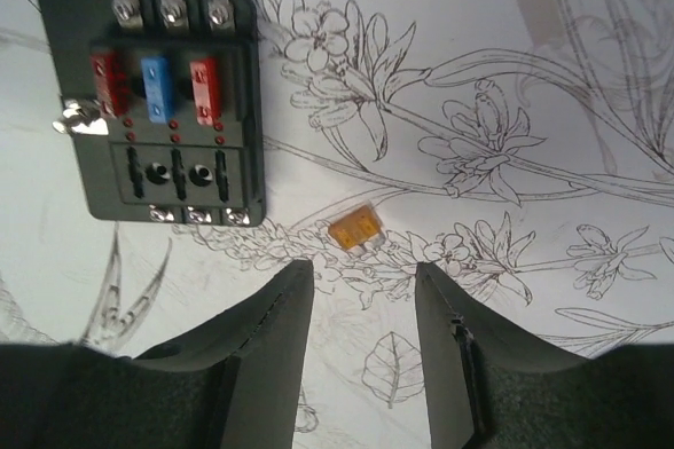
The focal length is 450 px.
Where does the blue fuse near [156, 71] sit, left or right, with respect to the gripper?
left
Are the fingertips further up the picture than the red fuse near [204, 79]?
no
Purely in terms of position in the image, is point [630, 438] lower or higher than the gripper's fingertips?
lower
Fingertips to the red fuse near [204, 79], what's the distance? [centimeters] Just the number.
7.5
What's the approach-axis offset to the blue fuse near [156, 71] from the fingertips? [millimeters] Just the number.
36
